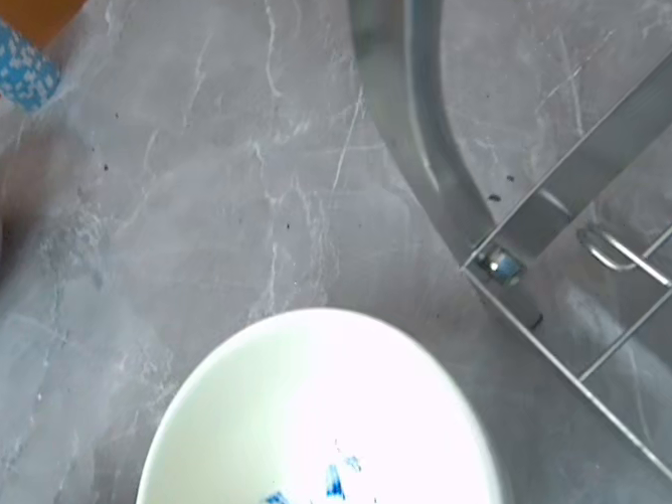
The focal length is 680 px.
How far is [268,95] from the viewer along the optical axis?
0.35 metres

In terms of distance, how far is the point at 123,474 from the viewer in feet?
0.98

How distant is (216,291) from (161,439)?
0.10 m

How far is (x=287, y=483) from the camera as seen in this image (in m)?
0.26

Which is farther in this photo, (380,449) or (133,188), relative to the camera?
(133,188)

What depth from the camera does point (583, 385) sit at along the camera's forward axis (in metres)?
0.24

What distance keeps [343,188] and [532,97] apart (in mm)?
85

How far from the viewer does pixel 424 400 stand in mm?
210

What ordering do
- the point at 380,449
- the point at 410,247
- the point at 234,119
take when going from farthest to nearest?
the point at 234,119 > the point at 410,247 > the point at 380,449

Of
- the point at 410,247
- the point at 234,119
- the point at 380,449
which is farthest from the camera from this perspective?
the point at 234,119

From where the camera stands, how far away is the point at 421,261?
0.928 ft

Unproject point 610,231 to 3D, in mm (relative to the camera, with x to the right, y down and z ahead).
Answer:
(93, -7, 258)

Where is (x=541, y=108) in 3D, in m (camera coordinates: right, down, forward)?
(0.079, -0.054, 0.287)

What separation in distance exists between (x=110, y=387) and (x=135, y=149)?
0.13 metres

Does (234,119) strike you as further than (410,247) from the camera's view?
Yes

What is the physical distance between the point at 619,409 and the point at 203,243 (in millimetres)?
189

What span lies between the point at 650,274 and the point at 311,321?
11.5cm

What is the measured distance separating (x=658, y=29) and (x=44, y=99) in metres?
0.36

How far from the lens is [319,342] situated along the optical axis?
0.750ft

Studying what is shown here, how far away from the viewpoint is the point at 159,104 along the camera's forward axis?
0.39 metres

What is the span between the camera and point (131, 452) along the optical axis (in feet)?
0.99

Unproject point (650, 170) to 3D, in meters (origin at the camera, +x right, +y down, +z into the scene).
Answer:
(0.107, -0.028, 0.260)
